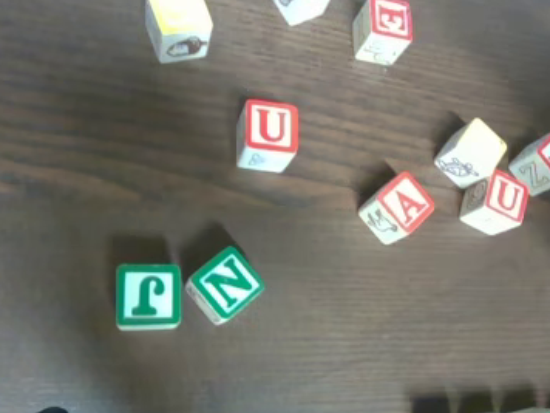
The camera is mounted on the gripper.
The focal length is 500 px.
Fingers open to 6.6cm. Is the red-lettered cube @ (x=268, y=135) narrow enough for them? (yes/no)
yes
Which horizontal direction in the frame leads the numbered cube @ (x=383, y=20) to the red-lettered cube @ (x=268, y=135)?
left
Which way, up or down in the image, would the numbered cube @ (x=383, y=20) have to slide to end up at the red-lettered cube @ (x=268, y=135)?
down
